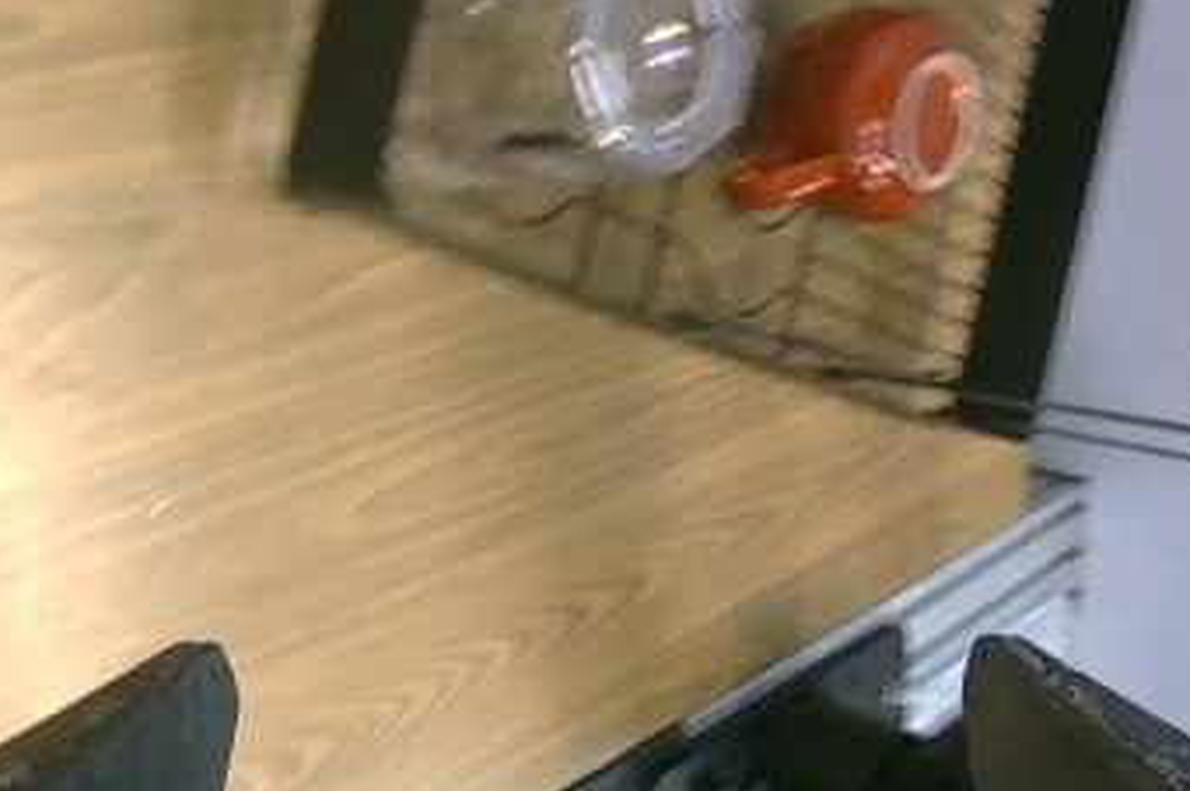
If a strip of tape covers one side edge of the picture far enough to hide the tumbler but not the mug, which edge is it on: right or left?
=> left
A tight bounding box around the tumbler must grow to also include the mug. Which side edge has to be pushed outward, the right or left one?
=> right
